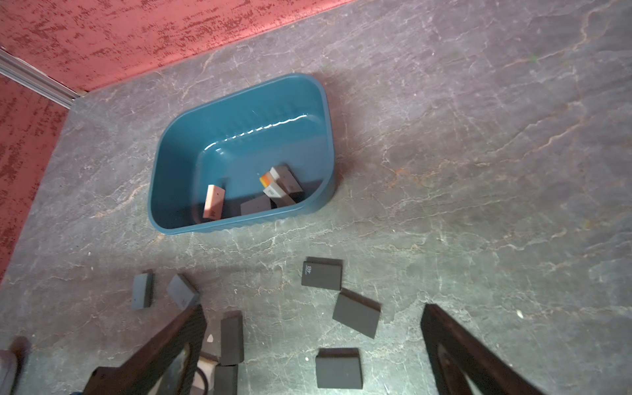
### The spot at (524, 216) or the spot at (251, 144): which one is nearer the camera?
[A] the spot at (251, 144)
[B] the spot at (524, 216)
B

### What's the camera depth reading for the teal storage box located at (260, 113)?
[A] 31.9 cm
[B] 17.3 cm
A

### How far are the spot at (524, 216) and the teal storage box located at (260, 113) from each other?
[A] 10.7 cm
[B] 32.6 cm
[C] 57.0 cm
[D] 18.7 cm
B

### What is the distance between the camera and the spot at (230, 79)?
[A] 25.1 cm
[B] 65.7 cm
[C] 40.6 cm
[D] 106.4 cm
C

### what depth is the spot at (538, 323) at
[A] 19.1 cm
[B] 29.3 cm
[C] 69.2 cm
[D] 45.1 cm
A

